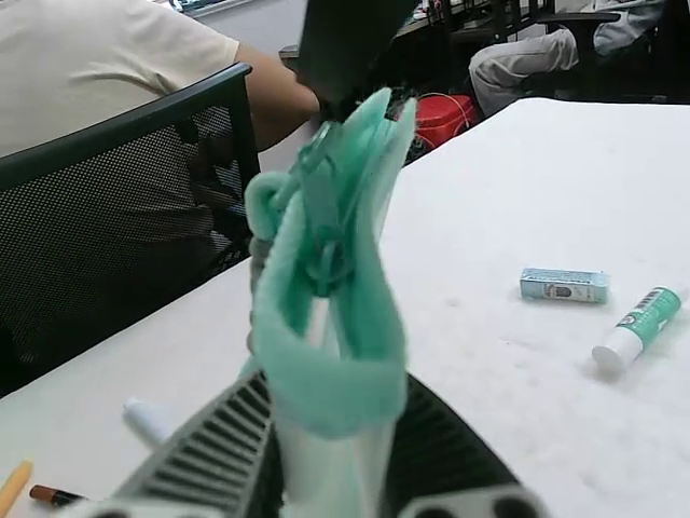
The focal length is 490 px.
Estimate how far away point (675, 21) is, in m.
1.662
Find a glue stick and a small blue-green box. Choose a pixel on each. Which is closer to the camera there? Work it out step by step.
Glue stick: at (637, 330), depth ≈ 29.1 cm
Small blue-green box: at (563, 283), depth ≈ 33.6 cm
Depths: 29.1 < 33.6
Closer to the camera: glue stick
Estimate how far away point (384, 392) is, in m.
0.091
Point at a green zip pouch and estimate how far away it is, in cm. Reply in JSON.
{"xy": [334, 324], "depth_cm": 10.7}
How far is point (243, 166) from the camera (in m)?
0.712
